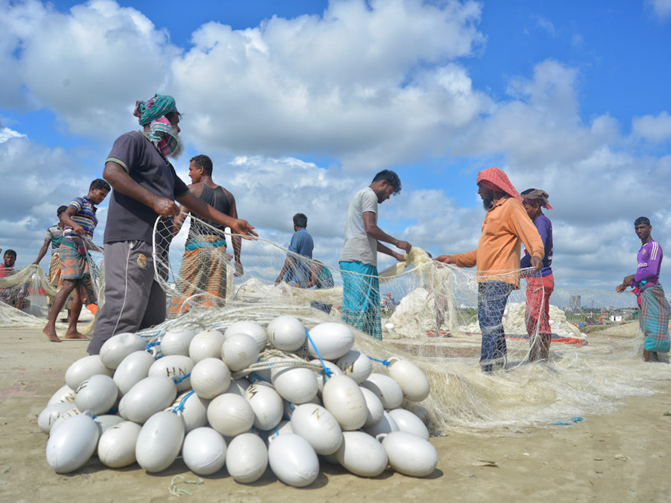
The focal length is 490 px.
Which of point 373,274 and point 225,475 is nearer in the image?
point 225,475

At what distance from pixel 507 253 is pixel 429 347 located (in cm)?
151

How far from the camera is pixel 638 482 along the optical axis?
7.34ft

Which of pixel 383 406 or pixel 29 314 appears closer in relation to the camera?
pixel 383 406

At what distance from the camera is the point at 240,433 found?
2.22 metres

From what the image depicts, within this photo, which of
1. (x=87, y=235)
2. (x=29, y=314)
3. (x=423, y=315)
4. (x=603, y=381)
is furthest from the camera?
(x=29, y=314)

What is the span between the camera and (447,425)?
3050mm

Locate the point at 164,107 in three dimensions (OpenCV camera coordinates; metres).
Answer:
(-1.29, -1.08, 3.65)

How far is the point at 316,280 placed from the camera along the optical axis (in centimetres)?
502

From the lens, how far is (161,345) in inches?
103

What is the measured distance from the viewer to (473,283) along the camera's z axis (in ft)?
15.6

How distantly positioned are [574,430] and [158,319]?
9.56 ft

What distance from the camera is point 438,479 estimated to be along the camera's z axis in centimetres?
220

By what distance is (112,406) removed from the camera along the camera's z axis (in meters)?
2.46

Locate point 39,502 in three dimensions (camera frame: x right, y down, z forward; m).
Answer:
(-1.13, 0.96, 1.85)

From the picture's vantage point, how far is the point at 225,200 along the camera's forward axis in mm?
5454

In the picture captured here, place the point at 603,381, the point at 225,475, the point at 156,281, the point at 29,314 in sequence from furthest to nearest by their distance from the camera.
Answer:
the point at 29,314 > the point at 603,381 > the point at 156,281 > the point at 225,475

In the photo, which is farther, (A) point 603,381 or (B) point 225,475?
(A) point 603,381

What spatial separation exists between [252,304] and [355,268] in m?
1.83

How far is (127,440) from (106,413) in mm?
336

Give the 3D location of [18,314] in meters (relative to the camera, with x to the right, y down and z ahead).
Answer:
(-6.07, 1.22, 9.33)

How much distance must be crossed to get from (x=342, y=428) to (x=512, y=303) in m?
3.71

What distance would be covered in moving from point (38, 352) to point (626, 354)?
7826 millimetres
